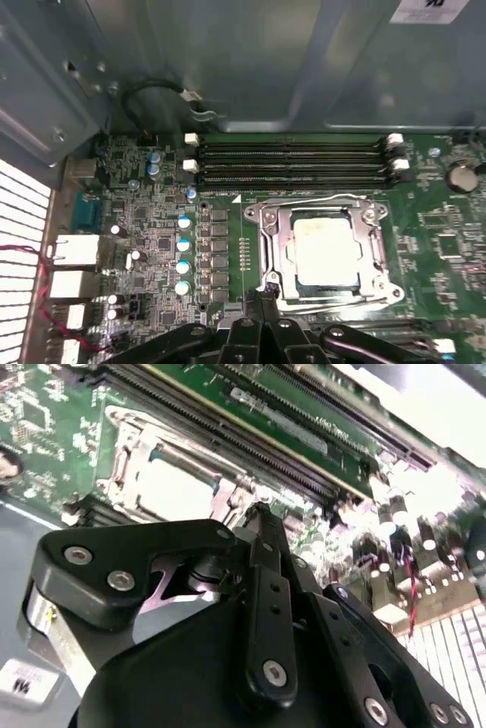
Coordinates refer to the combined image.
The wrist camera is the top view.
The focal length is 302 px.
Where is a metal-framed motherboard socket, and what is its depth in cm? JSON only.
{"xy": [268, 241], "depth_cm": 20.1}
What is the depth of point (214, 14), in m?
0.139
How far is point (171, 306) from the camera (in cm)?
18.9
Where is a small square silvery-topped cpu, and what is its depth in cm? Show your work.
Location: (324, 248)
Endpoints: (287, 252), (360, 252)
Apparent size = 360 - 287 = 73 px
Real size: about 4.9 cm
Depth = focal length * real size / apparent size = 302 * 4.9 / 73 = 20.3 cm
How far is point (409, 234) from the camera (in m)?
0.213
